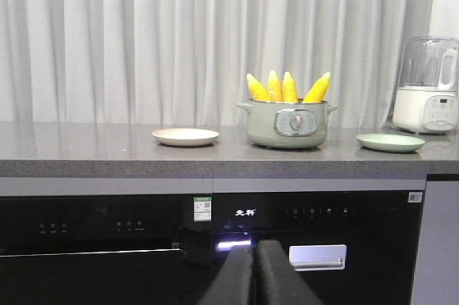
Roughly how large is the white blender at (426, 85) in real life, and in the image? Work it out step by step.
Actual size ~ 38.1 cm
Endpoints: (425, 132), (428, 36)
Apparent size = sqrt((428 - 425)**2 + (132 - 36)**2) = 96 px
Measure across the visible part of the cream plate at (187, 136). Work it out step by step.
Actual size ~ 17.5 cm
Endpoints: (154, 136), (217, 136)
Apparent size = 217 - 154 = 63 px
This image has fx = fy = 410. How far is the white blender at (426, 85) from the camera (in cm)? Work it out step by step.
Distance = focal length * actual size / apparent size = 410 * 38.1 / 96 = 162.7 cm
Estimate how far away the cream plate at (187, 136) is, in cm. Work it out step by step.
Distance = focal length * actual size / apparent size = 410 * 17.5 / 63 = 113.9 cm
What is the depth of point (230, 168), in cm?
102.1
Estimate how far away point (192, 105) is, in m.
1.61
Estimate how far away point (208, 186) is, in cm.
103.4
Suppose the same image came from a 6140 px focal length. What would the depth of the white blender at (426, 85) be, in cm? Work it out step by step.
Distance = focal length * actual size / apparent size = 6140 * 38.1 / 96 = 2436.8 cm
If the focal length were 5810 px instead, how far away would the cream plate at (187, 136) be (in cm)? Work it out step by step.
Distance = focal length * actual size / apparent size = 5810 * 17.5 / 63 = 1613.9 cm
